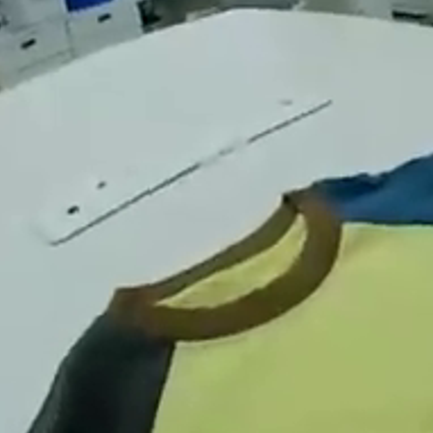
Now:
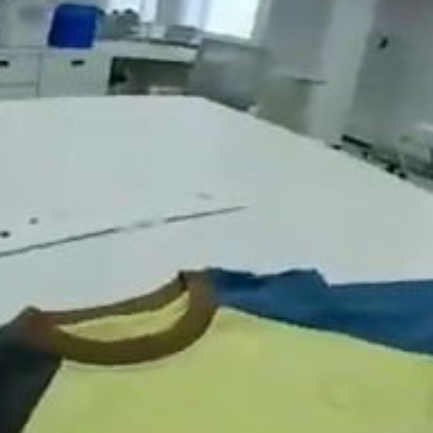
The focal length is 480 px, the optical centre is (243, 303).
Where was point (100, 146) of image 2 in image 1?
[153, 85]
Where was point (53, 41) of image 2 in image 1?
[72, 6]
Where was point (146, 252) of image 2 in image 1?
[237, 183]
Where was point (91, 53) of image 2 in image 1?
[115, 4]
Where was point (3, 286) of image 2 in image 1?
[84, 270]
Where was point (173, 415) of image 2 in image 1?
[325, 379]
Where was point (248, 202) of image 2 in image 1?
[331, 98]
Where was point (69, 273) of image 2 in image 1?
[156, 232]
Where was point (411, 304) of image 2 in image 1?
out of view
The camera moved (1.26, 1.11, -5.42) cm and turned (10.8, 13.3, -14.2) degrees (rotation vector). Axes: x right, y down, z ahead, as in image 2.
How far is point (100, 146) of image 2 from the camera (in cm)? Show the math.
Match in image 1: (153, 85)
Lens distortion: too large to triangulate
Depth ≈ 62.5 cm
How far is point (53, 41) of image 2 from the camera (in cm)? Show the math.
Match in image 1: (72, 6)
Lens distortion: too large to triangulate
Depth ≈ 214.6 cm
